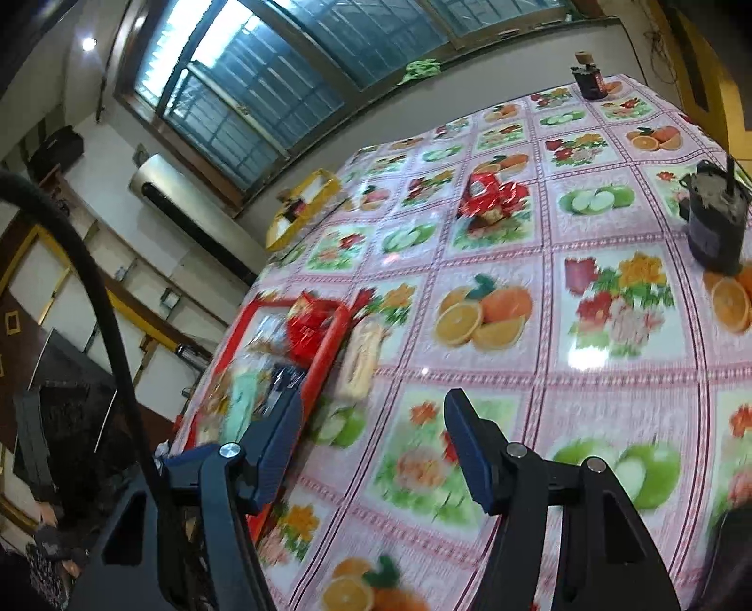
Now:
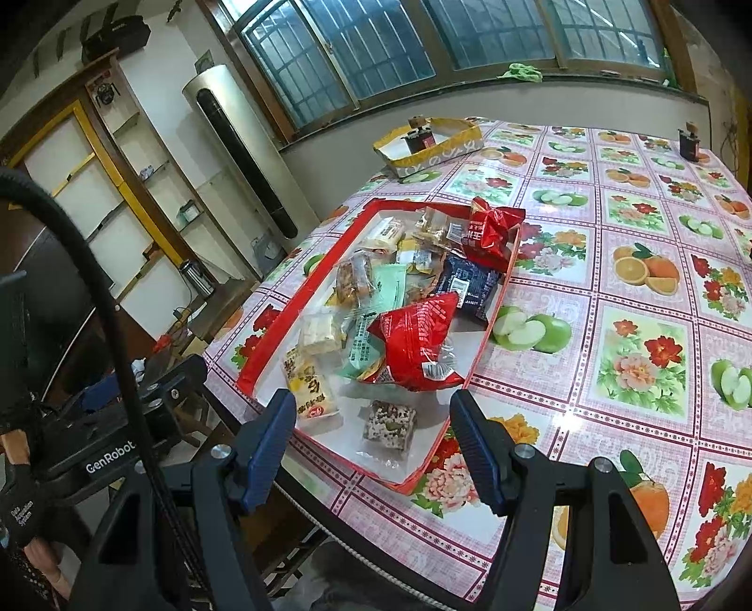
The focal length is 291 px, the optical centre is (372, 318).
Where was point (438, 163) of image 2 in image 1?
[308, 233]
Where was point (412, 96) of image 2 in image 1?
[329, 132]
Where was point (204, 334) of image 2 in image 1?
hidden
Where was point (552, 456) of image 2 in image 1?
[324, 546]
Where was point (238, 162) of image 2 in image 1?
[198, 241]
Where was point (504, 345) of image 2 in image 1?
[314, 439]
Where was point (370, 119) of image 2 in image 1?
[300, 167]
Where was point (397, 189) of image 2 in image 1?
[275, 276]
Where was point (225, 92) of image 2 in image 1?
[166, 180]
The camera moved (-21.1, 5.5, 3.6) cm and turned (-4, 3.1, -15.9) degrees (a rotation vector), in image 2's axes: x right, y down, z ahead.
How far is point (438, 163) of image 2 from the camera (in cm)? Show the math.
Match in image 1: (308, 233)
Lens distortion: too large to triangulate
Estimated depth ≈ 45.9 cm
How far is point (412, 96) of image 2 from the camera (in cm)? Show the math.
Match in image 1: (329, 132)
Lens distortion: too large to triangulate
Estimated depth ≈ 116.6 cm
